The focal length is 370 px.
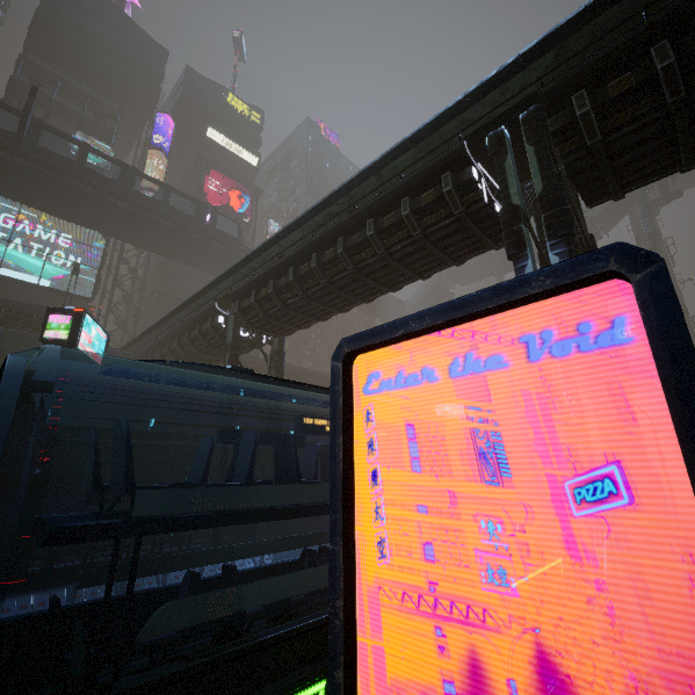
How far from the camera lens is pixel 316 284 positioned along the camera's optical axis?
13.8 meters

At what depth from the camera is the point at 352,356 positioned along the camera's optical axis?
331 centimetres

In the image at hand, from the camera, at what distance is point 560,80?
7.82 metres

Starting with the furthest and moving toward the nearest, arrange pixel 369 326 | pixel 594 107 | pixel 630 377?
pixel 369 326, pixel 630 377, pixel 594 107

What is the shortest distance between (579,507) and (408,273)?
8176mm

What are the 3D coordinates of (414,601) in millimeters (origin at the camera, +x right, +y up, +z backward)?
(993, -3734, -5526)

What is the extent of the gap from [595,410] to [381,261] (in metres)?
7.39

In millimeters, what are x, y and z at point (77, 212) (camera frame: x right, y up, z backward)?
(-21140, 10559, -29033)

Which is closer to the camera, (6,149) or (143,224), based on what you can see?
(6,149)

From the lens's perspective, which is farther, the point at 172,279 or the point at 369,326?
the point at 369,326

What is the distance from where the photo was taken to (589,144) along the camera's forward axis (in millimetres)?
7729

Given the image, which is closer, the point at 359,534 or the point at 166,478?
the point at 359,534

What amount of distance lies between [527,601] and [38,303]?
39486 millimetres

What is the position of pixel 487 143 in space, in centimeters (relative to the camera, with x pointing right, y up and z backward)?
(367, 535, -959)

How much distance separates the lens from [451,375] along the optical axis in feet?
214

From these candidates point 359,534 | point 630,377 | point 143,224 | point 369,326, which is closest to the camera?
point 359,534

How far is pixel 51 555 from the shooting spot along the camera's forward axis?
43.2ft

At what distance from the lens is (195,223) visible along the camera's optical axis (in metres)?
32.7

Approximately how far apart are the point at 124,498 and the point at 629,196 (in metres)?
50.7

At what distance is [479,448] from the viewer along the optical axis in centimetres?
861

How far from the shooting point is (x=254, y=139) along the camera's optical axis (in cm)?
5450

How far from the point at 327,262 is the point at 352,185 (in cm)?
276

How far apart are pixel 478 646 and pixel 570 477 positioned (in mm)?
3180
